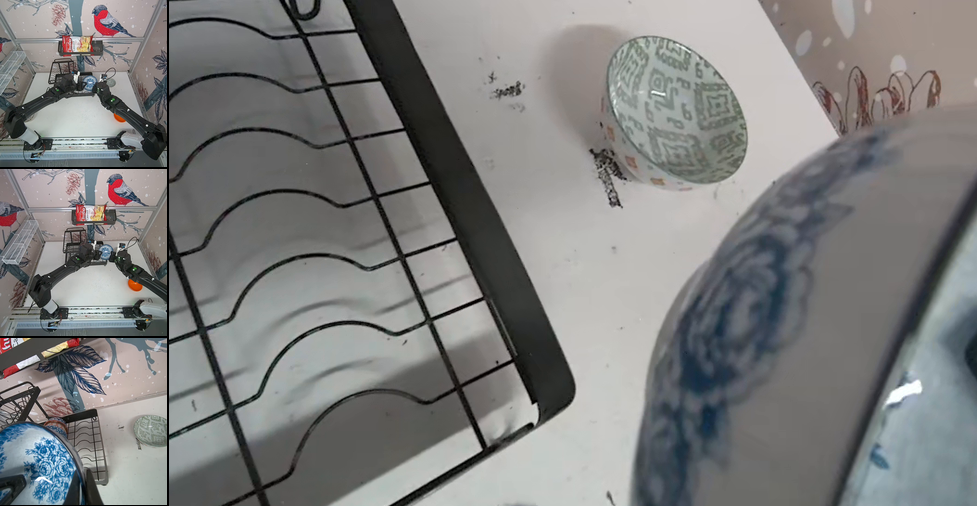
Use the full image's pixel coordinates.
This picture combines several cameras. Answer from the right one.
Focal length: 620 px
Q: From where this photo was taken, how far away is the surface at (x=964, y=336)?
[A] 13.8 inches
[B] 3.3 inches
[C] 8.6 inches
[D] 5.4 inches
A: [D] 5.4 inches
Q: Report the depth value at the surface at (x=620, y=211).
[A] 27.0 inches
[B] 41.0 inches
[C] 62.2 inches
[D] 17.8 inches
A: [D] 17.8 inches
Q: distance camera the surface at (x=174, y=327)
[A] 19.1 inches
[B] 12.1 inches
[C] 30.0 inches
A: [B] 12.1 inches
Q: From the viewpoint of this shot, is the surface at (x=543, y=341) under 20 inches away?
[A] Yes
[B] No
A: [A] Yes
Q: Given the surface at (x=419, y=47) and the surface at (x=586, y=453), return the one closer to the camera.
[A] the surface at (x=586, y=453)
[B] the surface at (x=419, y=47)
A: [A] the surface at (x=586, y=453)
Q: Depth of the surface at (x=327, y=358) from the viewer?
[A] 13.2 inches
[B] 27.2 inches
[C] 55.8 inches
A: [A] 13.2 inches
